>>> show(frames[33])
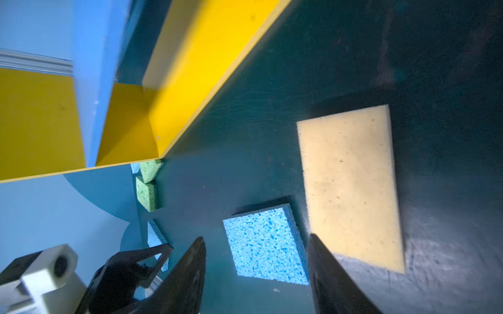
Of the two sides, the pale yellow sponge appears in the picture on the right.
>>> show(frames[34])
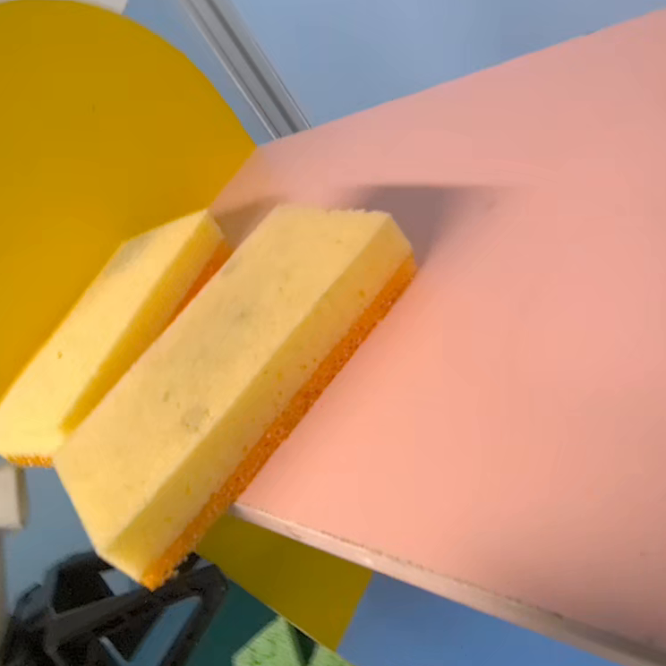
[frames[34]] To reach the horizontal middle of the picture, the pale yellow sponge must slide right.
